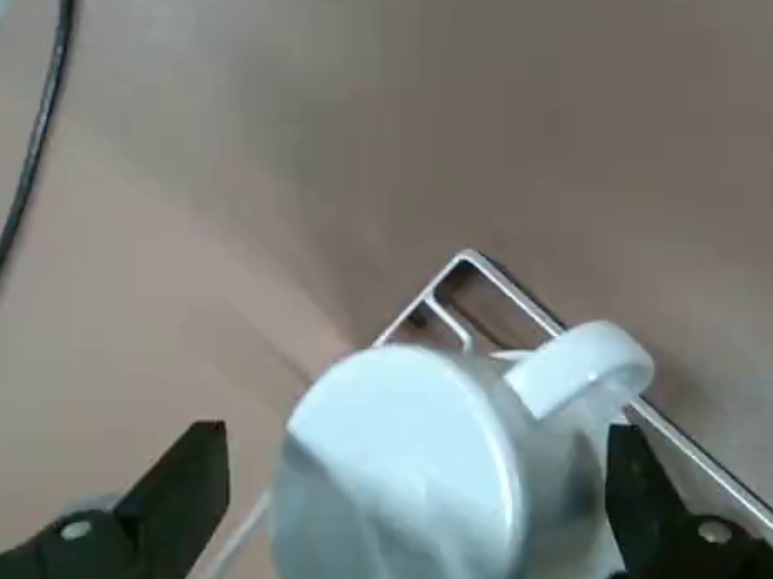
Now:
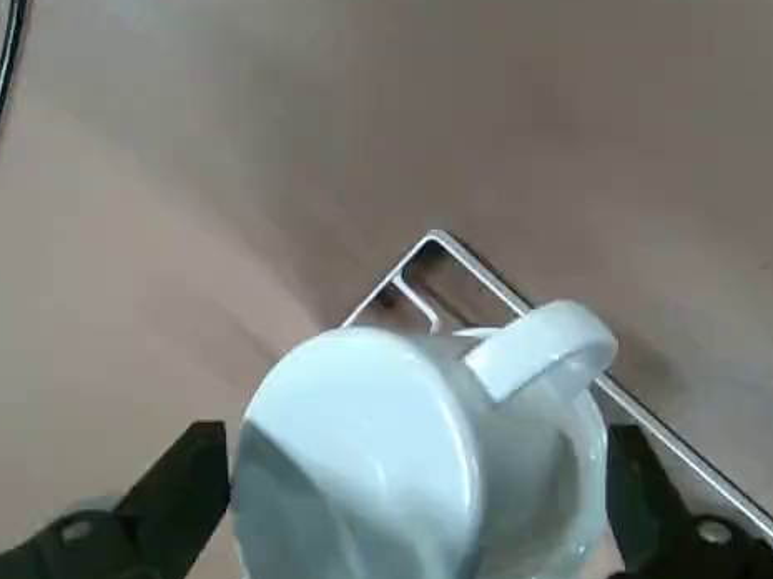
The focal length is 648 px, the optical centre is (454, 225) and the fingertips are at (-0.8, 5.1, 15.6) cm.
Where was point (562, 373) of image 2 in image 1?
[599, 392]
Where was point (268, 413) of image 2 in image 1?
[307, 427]
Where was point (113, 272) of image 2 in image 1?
[148, 294]
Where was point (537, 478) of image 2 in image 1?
[577, 494]
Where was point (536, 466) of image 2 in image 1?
[575, 483]
